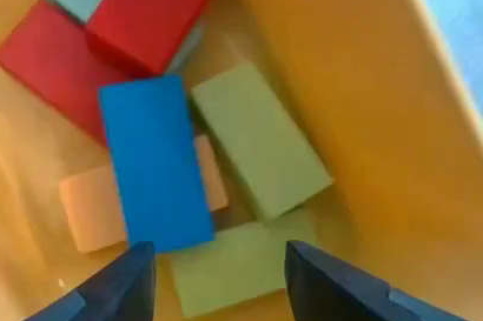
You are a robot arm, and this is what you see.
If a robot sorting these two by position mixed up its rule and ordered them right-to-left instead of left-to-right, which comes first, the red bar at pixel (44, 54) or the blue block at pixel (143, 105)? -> The blue block
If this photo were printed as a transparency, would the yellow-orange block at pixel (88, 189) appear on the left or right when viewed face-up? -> Left
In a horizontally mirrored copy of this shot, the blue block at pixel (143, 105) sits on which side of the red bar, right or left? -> Left
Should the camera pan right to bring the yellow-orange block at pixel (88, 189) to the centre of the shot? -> No
